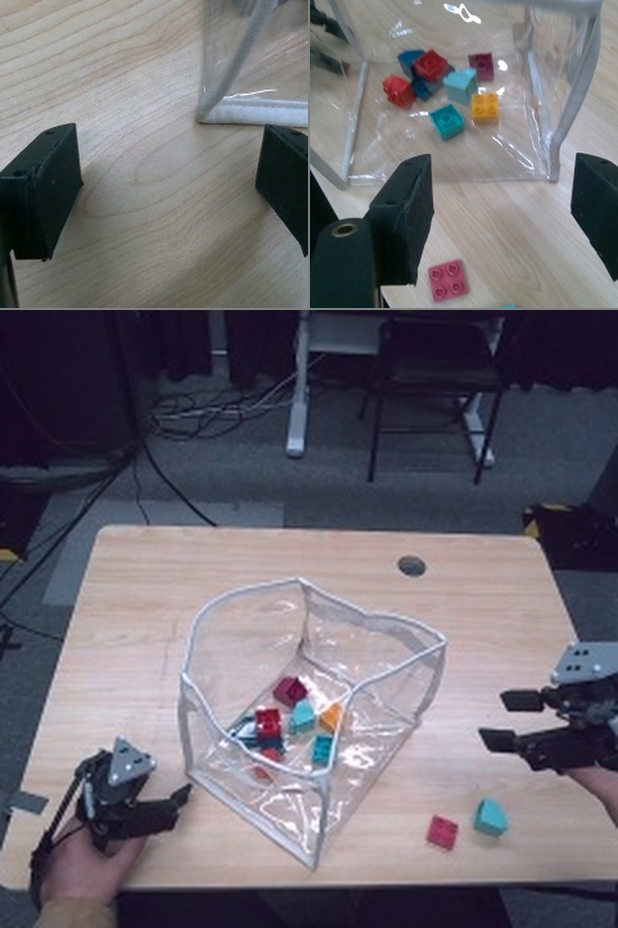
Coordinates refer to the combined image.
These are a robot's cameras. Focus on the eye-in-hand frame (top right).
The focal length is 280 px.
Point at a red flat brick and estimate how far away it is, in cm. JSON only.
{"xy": [447, 281], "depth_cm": 25.7}
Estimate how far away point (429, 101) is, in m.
0.37
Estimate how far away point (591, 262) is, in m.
0.27
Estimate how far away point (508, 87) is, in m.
0.37
